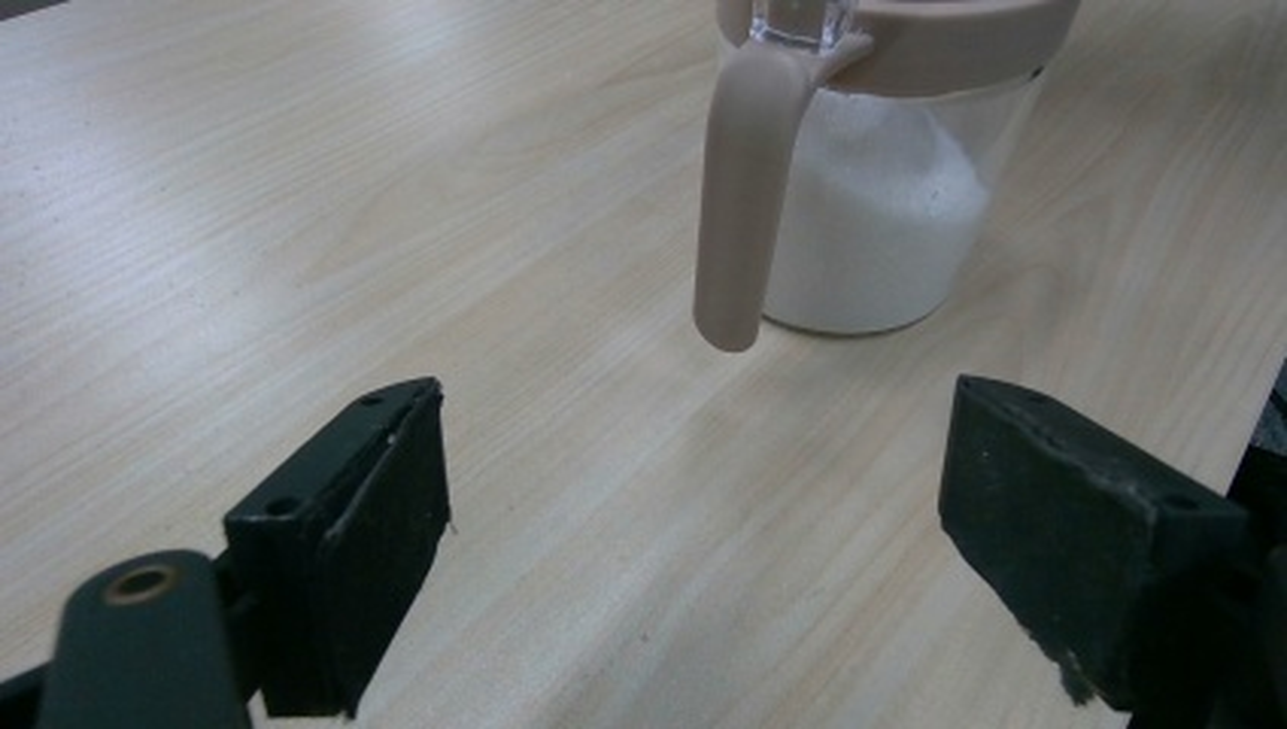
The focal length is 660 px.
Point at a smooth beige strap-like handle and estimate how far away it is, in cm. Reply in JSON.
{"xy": [769, 77], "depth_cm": 12.1}
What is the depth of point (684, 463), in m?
0.169
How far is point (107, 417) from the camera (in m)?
0.182
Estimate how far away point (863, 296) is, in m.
0.182
